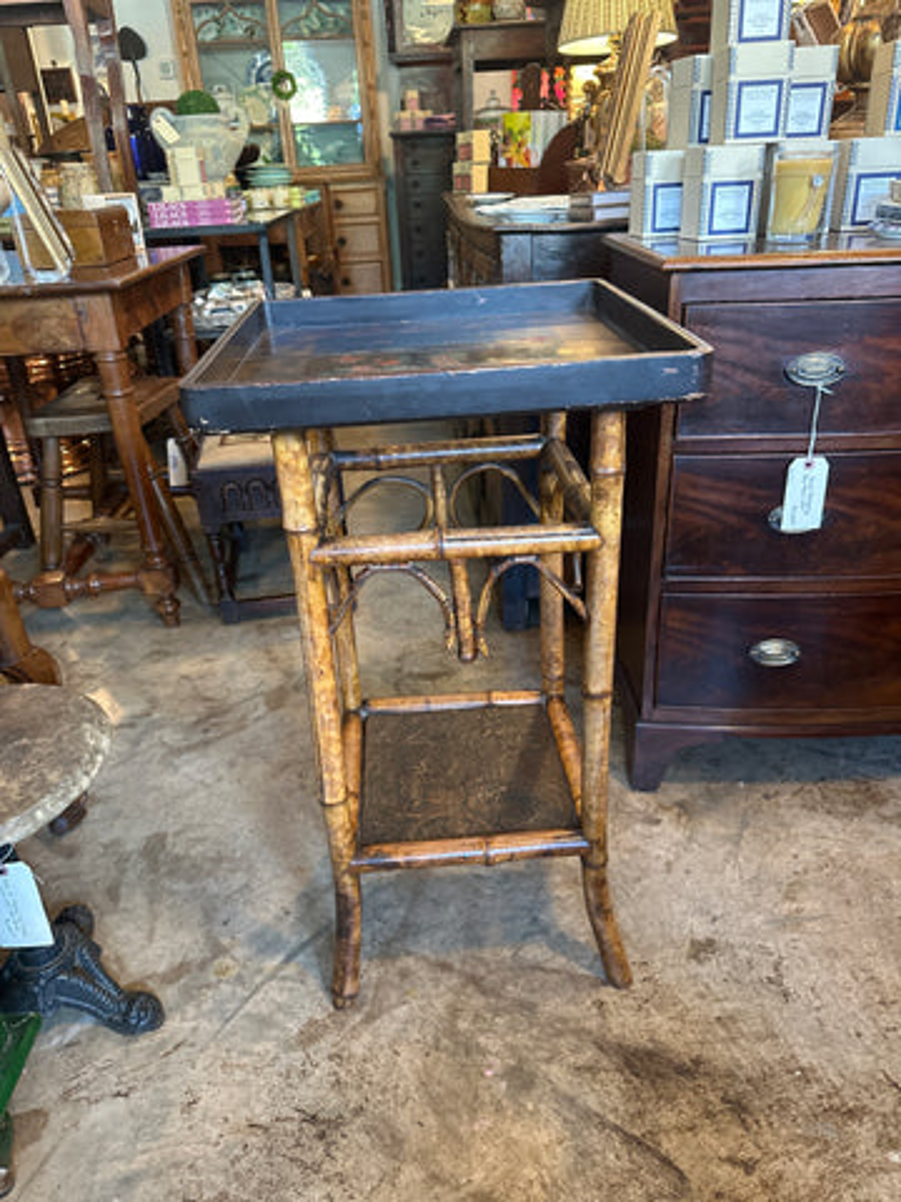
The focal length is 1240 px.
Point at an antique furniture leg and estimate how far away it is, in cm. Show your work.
Location: (324, 702)
Edges: (294, 431), (354, 997)
Span in pixels = sqrt((354 - 294)^2 + (997 - 431)^2) = 569 px
Actual span ≈ 55.2 cm
Depth = focal length * actual span / span in pixels = 1240 * 55.2 / 569 = 120.3 cm
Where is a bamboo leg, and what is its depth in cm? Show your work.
Location: (601, 682)
Edges: (606, 411), (611, 982)
Span in pixels = sqrt((611 - 606)^2 + (982 - 411)^2) = 571 px
Actual span ≈ 55.6 cm
Depth = focal length * actual span / span in pixels = 1240 * 55.6 / 571 = 120.7 cm
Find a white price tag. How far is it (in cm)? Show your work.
Location: (804, 494)
Edges: (797, 532), (812, 457)
Span in pixels = sqrt((812 - 797)^2 + (532 - 457)^2) = 76 px
Actual span ≈ 8.9 cm
Depth = focal length * actual span / span in pixels = 1240 * 8.9 / 76 = 145.2 cm
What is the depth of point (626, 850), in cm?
155.0
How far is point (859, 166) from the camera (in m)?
1.46
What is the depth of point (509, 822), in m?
1.33
